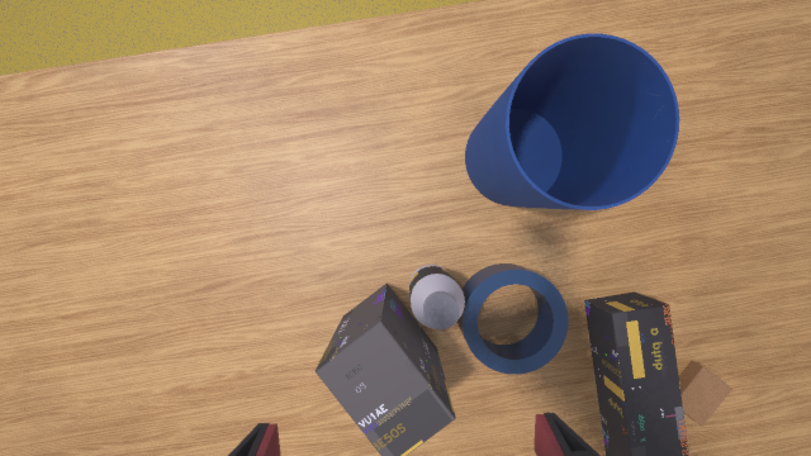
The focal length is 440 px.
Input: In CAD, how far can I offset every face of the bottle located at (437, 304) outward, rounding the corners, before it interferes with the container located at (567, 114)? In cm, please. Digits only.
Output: 8.8
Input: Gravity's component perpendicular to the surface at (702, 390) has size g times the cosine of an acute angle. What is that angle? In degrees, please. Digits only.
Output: 0
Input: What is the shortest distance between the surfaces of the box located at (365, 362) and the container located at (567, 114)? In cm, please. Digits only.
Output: 13.8
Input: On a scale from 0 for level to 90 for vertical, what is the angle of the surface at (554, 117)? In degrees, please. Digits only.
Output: 88
